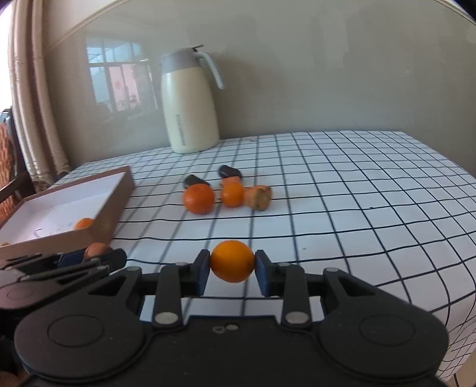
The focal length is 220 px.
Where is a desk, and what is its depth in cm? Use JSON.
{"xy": [357, 193], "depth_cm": 28.0}
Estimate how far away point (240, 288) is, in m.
0.182
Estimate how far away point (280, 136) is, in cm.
56.9
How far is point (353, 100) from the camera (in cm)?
52.5
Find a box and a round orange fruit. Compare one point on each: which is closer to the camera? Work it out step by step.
Box: at (74, 235), depth ≈ 21.5 cm
Round orange fruit: at (233, 261), depth ≈ 13.1 cm
Compare the depths: 13.1 < 21.5
Answer: round orange fruit
